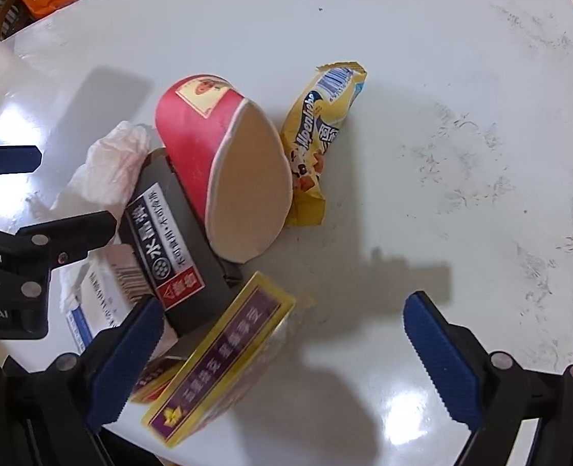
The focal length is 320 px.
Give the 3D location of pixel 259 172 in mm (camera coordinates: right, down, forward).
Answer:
(-10, -23, 119)

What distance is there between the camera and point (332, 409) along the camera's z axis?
0.498 feet

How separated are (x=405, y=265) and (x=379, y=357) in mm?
51

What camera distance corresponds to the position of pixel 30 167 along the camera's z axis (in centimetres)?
15.5

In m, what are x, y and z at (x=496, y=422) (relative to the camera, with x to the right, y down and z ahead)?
(0.045, 0.042, 0.048)

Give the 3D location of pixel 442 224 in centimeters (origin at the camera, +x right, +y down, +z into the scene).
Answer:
(8.6, -0.4, 15.9)

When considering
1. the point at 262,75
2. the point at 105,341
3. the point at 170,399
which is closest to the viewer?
the point at 105,341

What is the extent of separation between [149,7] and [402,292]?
1.161 feet

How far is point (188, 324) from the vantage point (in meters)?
0.15

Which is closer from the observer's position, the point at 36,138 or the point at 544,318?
the point at 544,318

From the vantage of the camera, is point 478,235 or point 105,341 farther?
point 478,235

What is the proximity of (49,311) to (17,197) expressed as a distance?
131 mm

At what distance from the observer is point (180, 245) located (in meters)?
0.16

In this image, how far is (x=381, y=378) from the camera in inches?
5.93

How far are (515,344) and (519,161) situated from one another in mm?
111

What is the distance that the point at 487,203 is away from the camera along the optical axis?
155mm

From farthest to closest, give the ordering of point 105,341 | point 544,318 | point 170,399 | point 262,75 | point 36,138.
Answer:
point 36,138 → point 262,75 → point 544,318 → point 170,399 → point 105,341

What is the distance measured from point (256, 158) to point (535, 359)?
0.19 m

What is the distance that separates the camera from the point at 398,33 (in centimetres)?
18.7

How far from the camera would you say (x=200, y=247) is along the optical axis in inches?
6.09

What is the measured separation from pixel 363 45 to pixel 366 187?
0.354ft

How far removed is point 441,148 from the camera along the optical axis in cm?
16.6
